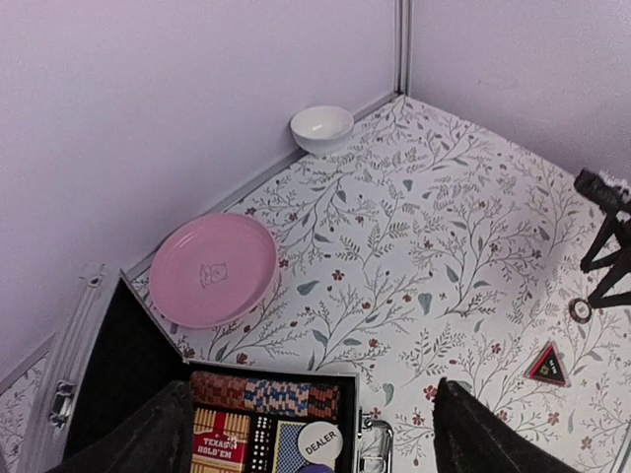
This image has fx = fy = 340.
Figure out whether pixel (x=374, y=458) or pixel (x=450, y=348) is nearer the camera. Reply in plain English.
Pixel (x=374, y=458), by the look of it.
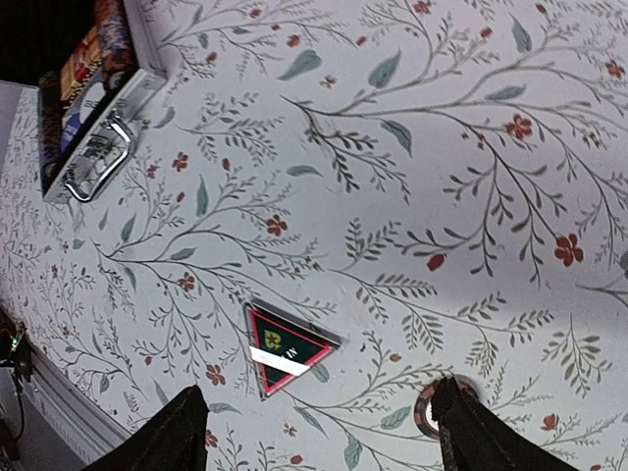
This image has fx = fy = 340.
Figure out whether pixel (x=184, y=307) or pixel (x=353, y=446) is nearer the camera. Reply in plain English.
Pixel (x=353, y=446), by the look of it.
